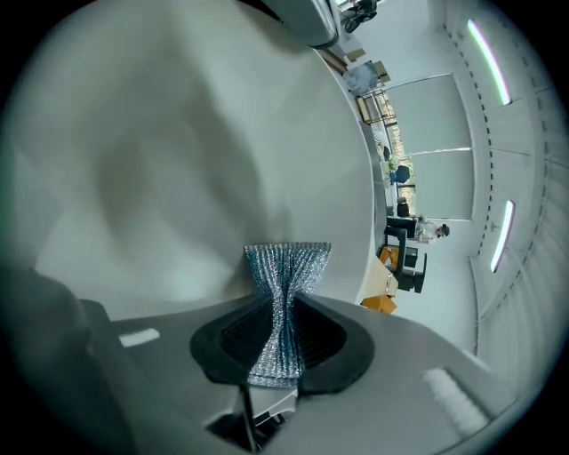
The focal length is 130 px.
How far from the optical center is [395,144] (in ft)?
8.31

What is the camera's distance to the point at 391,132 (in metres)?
2.44

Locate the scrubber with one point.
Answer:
[287, 292]

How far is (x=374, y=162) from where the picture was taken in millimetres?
443

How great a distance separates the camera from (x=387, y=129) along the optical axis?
8.093 feet

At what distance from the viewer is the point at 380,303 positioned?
2067 mm

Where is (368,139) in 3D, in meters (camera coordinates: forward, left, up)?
(0.401, -0.313, 0.330)

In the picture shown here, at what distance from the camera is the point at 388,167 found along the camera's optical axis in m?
1.36

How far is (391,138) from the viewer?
2516 mm

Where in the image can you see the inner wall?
(177,133)

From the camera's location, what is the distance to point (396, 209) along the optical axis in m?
3.12
